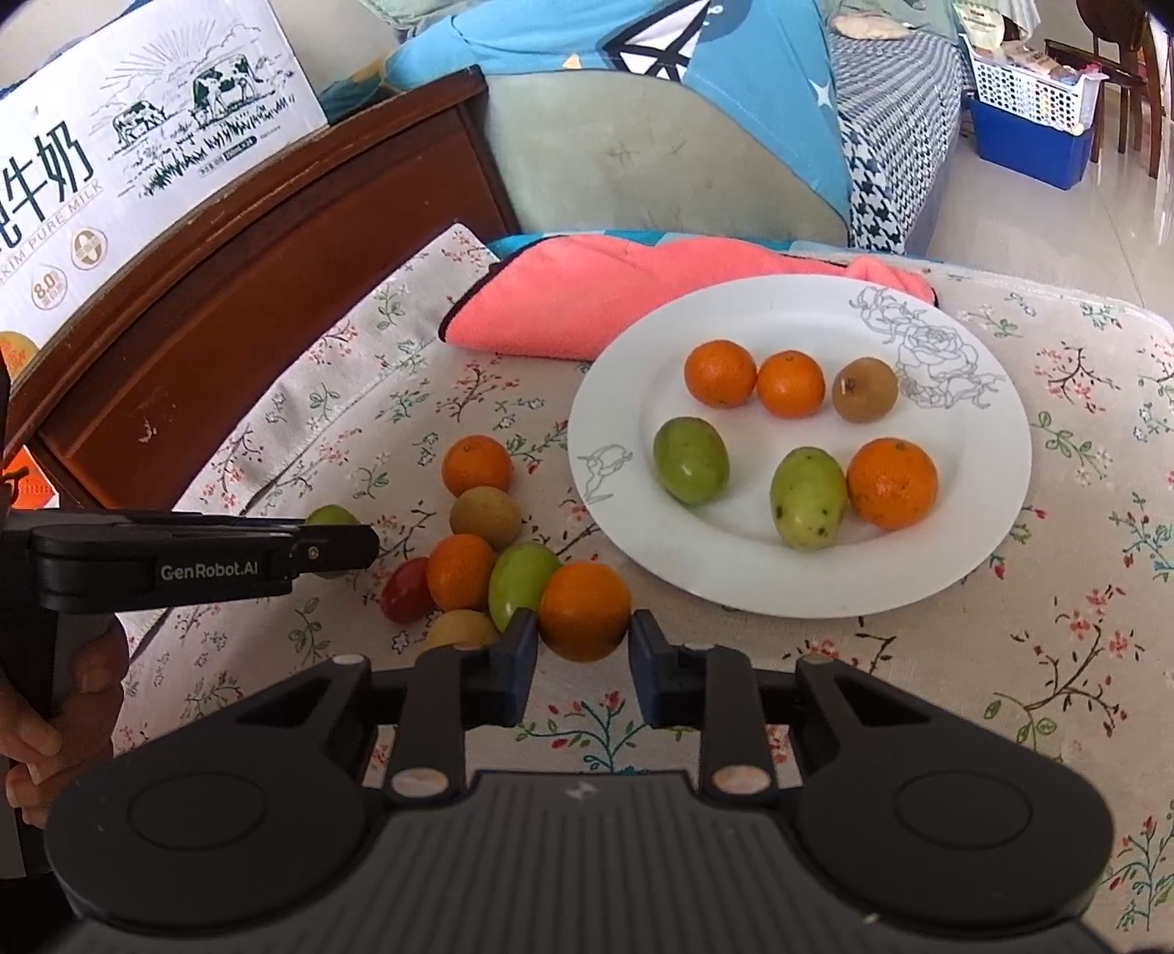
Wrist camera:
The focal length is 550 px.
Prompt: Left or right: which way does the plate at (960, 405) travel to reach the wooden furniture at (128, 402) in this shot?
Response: left

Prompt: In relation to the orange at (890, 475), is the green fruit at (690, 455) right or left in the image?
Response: left

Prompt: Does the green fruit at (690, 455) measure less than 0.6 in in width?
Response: No.

